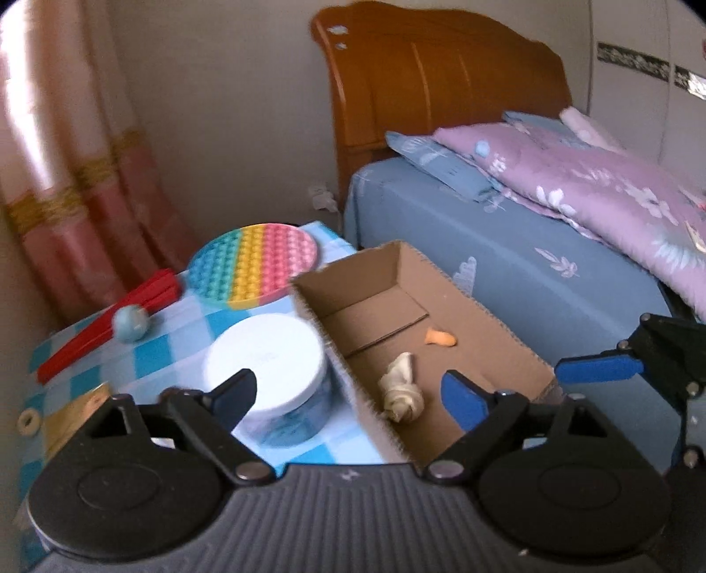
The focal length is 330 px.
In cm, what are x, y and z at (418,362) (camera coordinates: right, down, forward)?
(6.7, 6.7, 30.9)

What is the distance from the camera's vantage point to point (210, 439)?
68mm

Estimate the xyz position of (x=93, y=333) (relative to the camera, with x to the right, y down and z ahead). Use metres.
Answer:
(-0.352, 0.055, 0.349)

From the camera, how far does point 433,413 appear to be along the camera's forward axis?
0.873ft

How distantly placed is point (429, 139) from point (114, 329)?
3.341ft

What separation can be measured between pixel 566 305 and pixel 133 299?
0.727 m

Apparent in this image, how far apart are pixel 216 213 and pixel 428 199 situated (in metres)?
0.718

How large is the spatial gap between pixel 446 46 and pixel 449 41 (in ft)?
0.143

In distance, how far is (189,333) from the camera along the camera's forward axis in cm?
36.4

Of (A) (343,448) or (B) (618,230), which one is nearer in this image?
(A) (343,448)

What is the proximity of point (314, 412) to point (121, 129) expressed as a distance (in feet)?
2.553

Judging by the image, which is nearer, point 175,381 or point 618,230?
point 175,381

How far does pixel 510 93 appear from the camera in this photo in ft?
3.973

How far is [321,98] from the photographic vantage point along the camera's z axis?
3.351ft

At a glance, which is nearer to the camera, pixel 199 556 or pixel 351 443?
pixel 199 556

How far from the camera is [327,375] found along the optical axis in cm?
25.4

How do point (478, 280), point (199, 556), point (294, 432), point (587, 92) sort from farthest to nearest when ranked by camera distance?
point (587, 92) → point (478, 280) → point (294, 432) → point (199, 556)

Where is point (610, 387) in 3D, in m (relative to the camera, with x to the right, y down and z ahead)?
(0.483, 0.173, 0.448)

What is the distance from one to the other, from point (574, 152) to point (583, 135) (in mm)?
566

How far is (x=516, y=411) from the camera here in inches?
3.17

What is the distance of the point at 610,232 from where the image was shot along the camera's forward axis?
571 millimetres

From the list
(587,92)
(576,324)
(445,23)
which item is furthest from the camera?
(587,92)

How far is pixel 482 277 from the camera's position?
0.711 m
